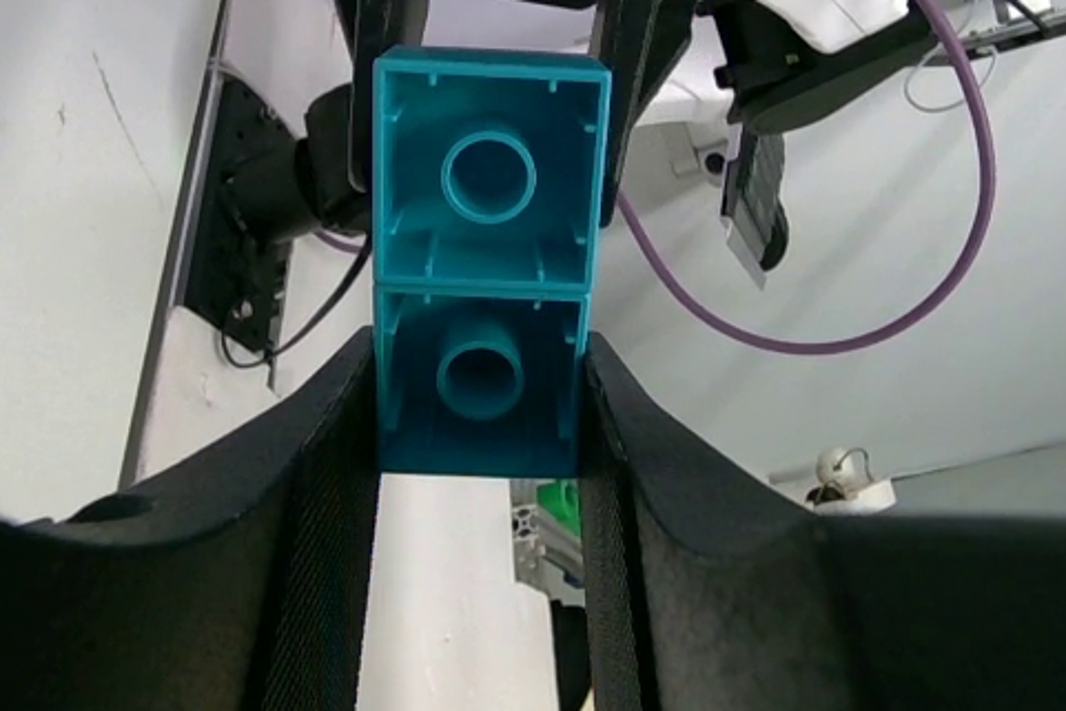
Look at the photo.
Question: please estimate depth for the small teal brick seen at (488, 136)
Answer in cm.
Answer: 11.7 centimeters.

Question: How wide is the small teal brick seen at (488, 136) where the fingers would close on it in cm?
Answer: 3.1 centimeters.

